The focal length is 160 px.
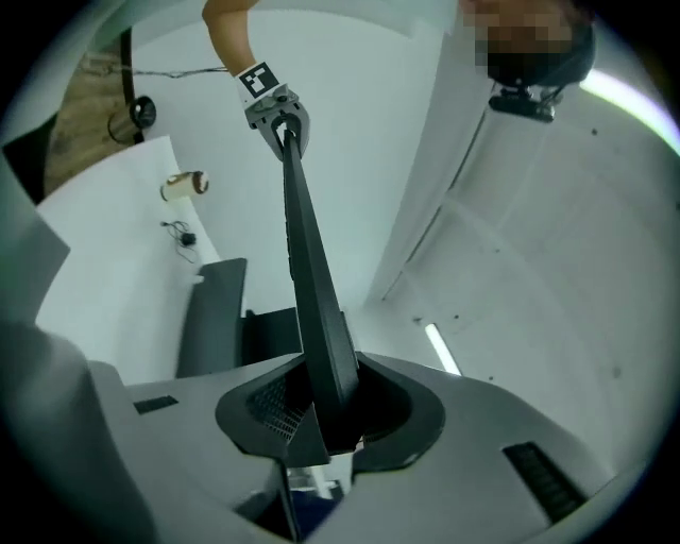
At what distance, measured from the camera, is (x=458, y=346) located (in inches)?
83.83

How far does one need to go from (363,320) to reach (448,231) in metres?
2.438

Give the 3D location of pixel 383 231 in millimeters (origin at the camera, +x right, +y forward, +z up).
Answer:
(597, 2064, 564)

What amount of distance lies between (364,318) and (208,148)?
3673mm

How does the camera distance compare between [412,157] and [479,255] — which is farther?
[479,255]

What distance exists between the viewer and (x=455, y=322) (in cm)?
222.7

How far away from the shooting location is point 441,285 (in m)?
2.494

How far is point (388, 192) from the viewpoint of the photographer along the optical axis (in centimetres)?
163.4

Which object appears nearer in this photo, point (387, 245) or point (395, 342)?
point (387, 245)

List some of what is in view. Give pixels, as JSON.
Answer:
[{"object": "keyboard", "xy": [313, 309]}]

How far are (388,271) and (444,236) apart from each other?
1.176 metres

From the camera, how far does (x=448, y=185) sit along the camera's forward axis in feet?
5.996

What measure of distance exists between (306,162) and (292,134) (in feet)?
3.704

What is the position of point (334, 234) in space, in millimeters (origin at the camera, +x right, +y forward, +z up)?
(-49, 1847, 457)

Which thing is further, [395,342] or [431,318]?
[395,342]

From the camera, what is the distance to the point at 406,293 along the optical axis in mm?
3344

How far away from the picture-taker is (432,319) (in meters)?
2.544

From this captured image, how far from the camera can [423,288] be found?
2.833 m
